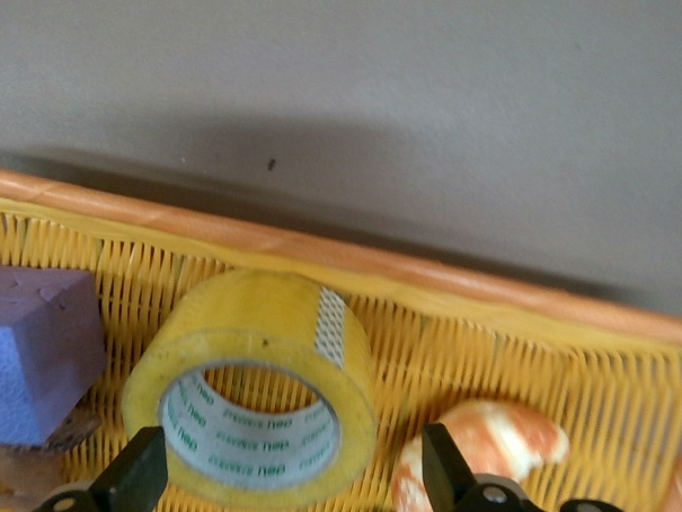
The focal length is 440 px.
Which side of the yellow basket near 458,335 do I nudge, left or right, so it ends up closer to the middle of the image?
[A] right
[B] left
A
If this photo were flipped vertically, top to bottom, would the tape be on the left or right side of the purple cube near 32,333?
[A] right
[B] left
A
Packing a shelf left to right in the order shown in the photo, does the purple cube near 32,333 go in after or before the tape?
[A] after
[B] before
B
If the camera panned right, would the yellow basket near 458,335's distance from the centre of the view grow?
[A] no
[B] yes
A
